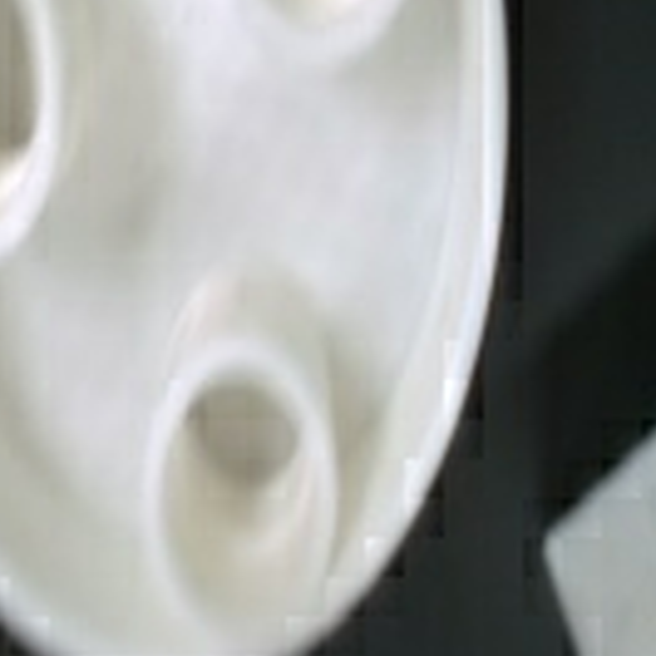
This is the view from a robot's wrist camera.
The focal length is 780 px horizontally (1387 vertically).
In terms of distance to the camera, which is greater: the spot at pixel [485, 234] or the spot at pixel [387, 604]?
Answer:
The spot at pixel [387, 604].
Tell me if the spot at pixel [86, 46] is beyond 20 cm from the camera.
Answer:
Nope.
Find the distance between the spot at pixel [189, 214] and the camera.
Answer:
14 cm.
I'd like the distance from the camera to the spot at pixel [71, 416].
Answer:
15 cm.
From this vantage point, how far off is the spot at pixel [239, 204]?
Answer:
14 cm.
